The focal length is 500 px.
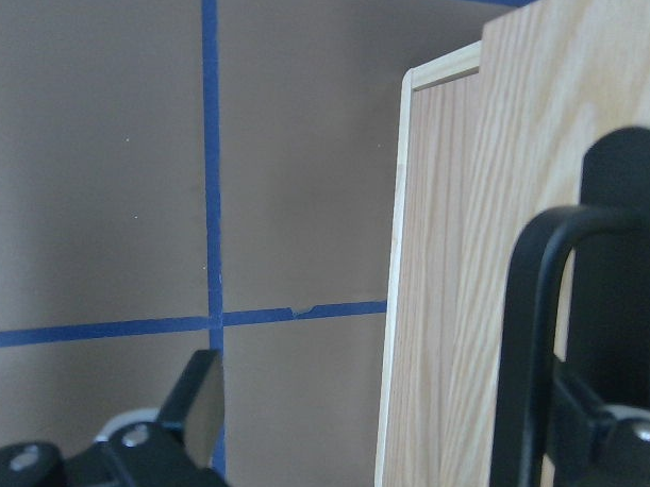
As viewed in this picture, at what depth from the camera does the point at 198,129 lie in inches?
12.50

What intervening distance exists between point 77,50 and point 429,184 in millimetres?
226

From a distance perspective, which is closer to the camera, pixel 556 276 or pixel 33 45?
pixel 556 276

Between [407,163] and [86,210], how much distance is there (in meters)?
0.210

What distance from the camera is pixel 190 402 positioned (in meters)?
0.115

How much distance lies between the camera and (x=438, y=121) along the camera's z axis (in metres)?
0.308

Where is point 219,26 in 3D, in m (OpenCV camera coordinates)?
(-0.066, -0.136, 0.312)

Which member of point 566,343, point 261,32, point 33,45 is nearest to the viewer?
point 566,343

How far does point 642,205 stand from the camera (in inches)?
5.37

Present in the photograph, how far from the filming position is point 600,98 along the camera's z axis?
189 millimetres

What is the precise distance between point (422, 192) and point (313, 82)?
10.4cm

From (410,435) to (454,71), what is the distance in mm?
239

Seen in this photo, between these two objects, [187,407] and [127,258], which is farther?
[127,258]

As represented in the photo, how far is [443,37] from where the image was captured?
35.7 cm

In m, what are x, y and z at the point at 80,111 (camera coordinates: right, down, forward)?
(-0.145, -0.078, 0.297)

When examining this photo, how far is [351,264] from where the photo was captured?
362 millimetres

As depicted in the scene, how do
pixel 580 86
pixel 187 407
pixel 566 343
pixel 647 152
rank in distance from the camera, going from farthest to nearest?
pixel 580 86
pixel 566 343
pixel 647 152
pixel 187 407

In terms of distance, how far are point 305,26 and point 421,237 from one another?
6.26 inches

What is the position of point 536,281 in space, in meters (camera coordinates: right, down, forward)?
(0.054, 0.010, 0.125)

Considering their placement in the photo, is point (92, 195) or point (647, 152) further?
point (92, 195)

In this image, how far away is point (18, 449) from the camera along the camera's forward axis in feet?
0.315

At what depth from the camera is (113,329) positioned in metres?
0.321

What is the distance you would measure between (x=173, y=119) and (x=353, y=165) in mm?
123
